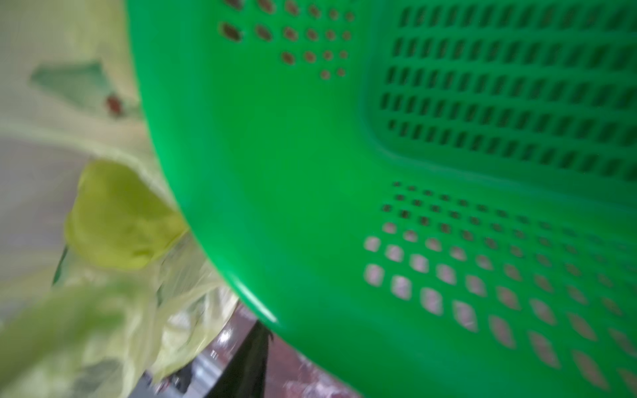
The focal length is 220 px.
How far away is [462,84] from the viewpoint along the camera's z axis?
0.336 ft

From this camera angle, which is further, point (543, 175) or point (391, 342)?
point (543, 175)

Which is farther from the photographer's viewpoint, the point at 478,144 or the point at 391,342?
the point at 478,144

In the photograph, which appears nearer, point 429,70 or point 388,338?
point 388,338

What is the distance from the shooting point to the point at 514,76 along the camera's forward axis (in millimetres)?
94

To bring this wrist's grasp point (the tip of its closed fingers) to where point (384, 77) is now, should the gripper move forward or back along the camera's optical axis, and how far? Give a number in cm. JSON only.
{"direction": "forward", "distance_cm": 2.0}

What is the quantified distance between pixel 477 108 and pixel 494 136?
14mm

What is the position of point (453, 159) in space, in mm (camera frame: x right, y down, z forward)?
(71, -19, 112)

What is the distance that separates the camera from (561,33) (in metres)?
0.09

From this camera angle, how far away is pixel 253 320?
21.0 centimetres

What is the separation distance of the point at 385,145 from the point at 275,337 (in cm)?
18.0

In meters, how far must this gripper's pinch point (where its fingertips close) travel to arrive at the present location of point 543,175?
0.12

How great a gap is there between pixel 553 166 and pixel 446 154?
41 millimetres

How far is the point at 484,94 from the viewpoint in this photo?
0.10 m

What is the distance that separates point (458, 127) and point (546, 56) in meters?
0.04

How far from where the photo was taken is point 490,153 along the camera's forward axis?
10.5cm

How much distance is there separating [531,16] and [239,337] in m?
0.29

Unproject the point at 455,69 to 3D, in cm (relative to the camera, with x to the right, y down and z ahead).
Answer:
(6.6, -5.6, 10.2)

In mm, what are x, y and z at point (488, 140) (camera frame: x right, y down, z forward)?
(83, -26, 104)

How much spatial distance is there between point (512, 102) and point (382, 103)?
55mm

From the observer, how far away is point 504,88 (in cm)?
9.6

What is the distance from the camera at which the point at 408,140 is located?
118 millimetres

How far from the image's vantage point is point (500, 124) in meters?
0.10

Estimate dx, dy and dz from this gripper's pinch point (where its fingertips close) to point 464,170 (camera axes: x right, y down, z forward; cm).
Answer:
(7.6, -6.5, 1.6)
